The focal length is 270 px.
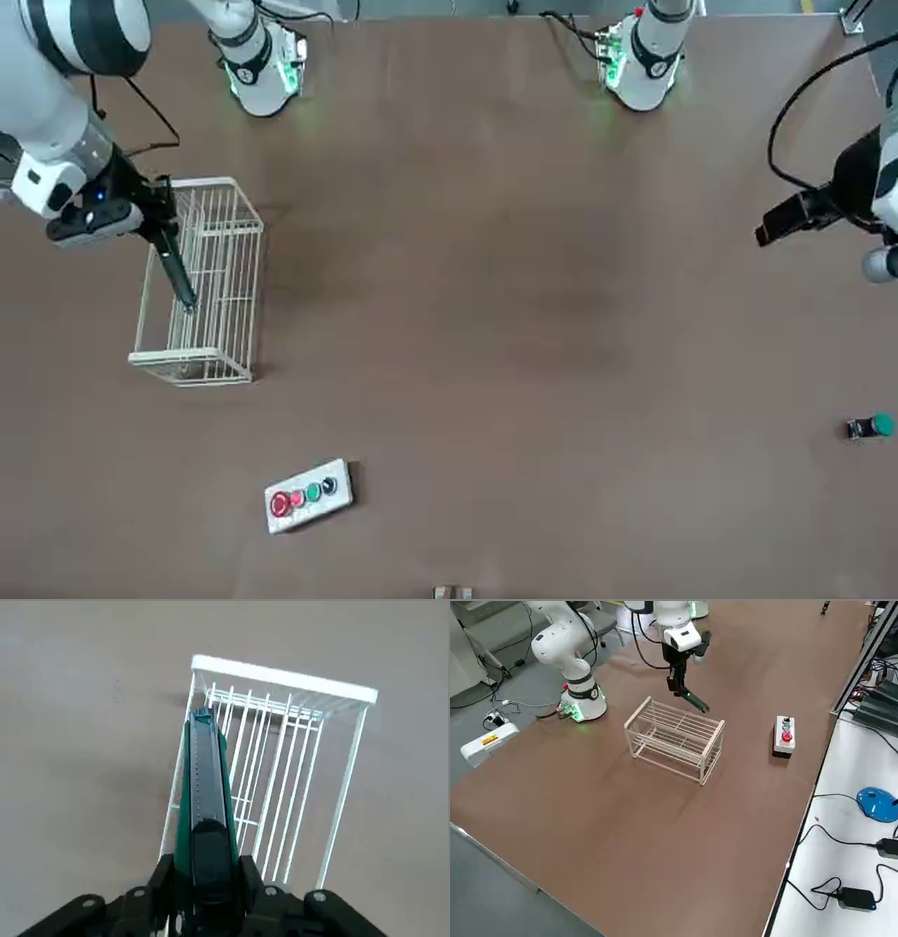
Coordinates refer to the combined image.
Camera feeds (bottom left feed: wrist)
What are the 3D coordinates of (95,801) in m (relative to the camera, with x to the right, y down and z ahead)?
(-0.213, 0.052, 0.445)

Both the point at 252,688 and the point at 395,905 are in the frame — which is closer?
the point at 252,688

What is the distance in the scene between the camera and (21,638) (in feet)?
1.399

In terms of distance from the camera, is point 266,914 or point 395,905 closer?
point 266,914

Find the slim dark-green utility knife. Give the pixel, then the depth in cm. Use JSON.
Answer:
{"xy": [205, 790], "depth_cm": 15.7}

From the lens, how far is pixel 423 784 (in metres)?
0.430

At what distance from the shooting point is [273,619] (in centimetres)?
41.5

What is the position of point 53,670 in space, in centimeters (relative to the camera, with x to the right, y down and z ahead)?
(-27.4, -15.9, 42.9)

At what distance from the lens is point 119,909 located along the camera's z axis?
3.89 inches

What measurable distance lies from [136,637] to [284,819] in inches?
14.69

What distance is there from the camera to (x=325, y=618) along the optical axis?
1.356 feet

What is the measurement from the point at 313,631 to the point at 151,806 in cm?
37.7

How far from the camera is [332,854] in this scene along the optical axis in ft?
1.450

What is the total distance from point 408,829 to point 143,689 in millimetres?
481

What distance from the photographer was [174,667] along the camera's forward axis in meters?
0.425

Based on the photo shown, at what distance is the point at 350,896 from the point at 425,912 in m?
0.126

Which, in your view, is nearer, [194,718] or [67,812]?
[194,718]

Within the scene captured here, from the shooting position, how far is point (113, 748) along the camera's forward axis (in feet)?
1.434
